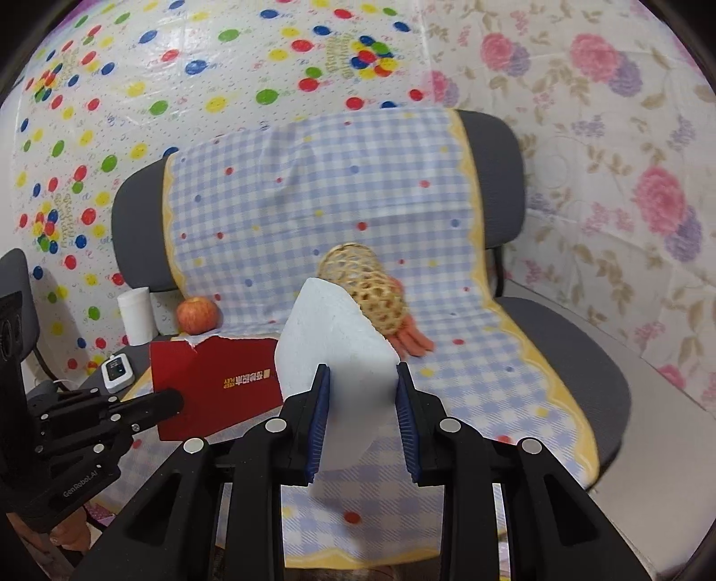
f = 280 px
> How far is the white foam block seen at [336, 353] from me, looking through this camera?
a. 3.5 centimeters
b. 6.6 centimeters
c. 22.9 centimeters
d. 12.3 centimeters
d
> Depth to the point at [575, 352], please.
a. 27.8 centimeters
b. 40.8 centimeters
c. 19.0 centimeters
a
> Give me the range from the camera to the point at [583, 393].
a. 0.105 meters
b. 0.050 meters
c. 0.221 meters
c
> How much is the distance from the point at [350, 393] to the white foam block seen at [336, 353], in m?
0.019 meters
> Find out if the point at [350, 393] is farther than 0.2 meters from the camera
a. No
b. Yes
a
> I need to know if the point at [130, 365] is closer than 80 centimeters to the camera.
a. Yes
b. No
a
